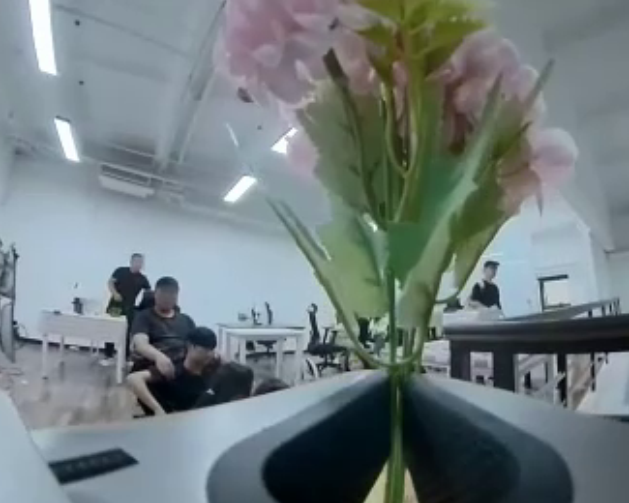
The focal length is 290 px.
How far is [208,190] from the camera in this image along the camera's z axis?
5.71 metres

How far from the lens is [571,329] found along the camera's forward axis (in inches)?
19.68

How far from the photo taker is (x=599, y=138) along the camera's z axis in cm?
277.4

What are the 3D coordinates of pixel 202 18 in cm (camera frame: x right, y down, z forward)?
(-115.3, -202.8, 224.3)

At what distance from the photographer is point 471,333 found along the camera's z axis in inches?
29.81

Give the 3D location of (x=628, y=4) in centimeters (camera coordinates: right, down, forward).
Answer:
(266.6, -229.1, 107.7)

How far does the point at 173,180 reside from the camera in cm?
531.9

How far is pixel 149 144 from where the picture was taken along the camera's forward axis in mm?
4716

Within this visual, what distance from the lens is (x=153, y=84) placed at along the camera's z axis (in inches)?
129.19

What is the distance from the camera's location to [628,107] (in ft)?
6.81

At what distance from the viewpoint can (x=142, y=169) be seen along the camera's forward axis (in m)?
5.12

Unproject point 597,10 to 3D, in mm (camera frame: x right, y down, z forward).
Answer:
(2435, -2267, 1313)
